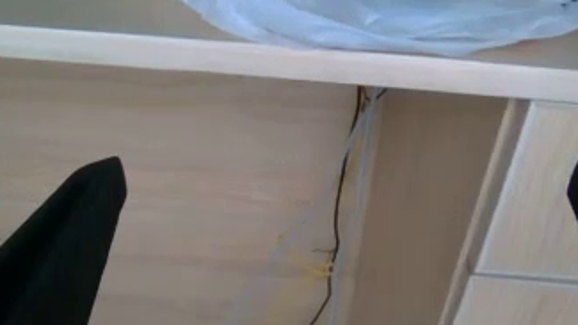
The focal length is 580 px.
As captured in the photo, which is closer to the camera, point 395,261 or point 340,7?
point 340,7

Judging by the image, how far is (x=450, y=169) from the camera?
431 millimetres

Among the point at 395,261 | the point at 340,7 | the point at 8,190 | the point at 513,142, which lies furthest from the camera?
the point at 8,190

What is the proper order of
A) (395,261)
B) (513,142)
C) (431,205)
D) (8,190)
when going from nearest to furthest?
(513,142)
(431,205)
(395,261)
(8,190)

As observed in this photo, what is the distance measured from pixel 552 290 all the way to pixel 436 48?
20.3cm

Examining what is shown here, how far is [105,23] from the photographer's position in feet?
1.050

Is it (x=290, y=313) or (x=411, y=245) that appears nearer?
(x=411, y=245)

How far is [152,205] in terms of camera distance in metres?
0.920

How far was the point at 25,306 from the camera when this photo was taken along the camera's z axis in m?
0.085

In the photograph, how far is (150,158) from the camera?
34.08 inches

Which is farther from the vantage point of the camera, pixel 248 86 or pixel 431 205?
pixel 248 86

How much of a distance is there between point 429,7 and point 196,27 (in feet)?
0.408

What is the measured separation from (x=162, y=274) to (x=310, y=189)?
32.6 centimetres

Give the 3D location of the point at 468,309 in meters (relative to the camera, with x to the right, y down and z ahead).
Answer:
(0.128, 0.105, 0.403)

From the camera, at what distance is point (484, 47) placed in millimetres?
295

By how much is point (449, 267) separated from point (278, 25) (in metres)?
0.228

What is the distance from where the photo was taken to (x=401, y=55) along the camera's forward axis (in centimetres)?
29.6

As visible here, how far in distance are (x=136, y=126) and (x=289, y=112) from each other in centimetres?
22.0

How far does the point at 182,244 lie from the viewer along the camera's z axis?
0.964 m

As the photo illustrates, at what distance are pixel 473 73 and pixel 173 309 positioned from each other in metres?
0.886

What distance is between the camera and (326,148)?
2.714 feet

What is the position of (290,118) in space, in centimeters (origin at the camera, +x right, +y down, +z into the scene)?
(0.4, -6.0, 80.3)

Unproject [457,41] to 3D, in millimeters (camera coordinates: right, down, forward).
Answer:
(85, -60, 291)
